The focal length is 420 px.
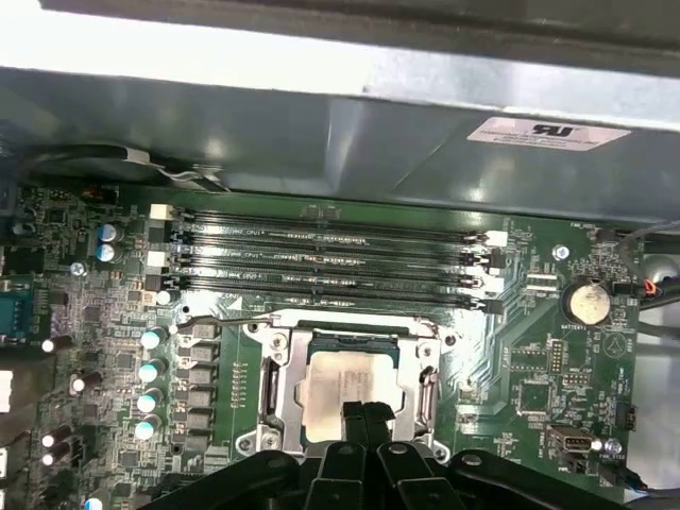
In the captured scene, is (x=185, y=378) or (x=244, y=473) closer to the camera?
(x=244, y=473)

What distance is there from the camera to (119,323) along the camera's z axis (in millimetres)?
195

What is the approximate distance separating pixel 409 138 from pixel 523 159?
0.04m

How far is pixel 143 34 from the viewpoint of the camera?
4.9 centimetres

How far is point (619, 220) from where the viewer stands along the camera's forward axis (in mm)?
200

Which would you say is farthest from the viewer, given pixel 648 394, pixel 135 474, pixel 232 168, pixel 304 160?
pixel 648 394

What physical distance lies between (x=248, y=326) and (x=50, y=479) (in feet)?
0.38

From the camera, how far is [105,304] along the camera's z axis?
19.5cm

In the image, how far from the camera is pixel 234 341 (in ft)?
0.65

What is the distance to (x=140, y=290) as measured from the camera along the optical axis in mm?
196

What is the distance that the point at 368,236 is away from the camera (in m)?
0.20

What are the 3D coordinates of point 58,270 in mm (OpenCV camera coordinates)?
(-129, 5, 193)

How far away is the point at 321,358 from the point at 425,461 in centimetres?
9.0

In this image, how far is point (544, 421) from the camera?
20.7 centimetres

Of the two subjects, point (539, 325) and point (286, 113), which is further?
point (539, 325)

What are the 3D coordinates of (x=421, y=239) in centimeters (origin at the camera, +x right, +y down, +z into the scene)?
(4.0, -1.0, 20.0)

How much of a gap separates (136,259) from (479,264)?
0.520ft

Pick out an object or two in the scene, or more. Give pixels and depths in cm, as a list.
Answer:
- cpu cover (285,386): 19.3 cm
